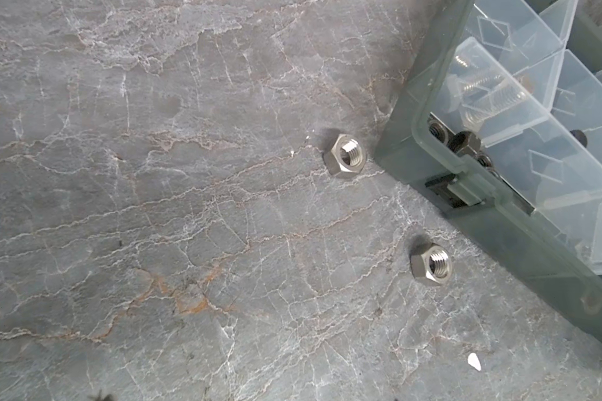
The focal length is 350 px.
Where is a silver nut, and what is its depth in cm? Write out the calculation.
Position in the image: (345, 156)
Edges: (331, 175), (358, 142)
Span in the image = √((358 - 331)² + (175 - 142)²) = 43 px
Physical span ≈ 2.7 cm
Depth = focal length × physical span / span in the image = 350 × 2.7 / 43 = 22.0 cm
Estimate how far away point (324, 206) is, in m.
0.222
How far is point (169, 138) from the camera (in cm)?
19.6
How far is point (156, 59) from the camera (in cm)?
20.2
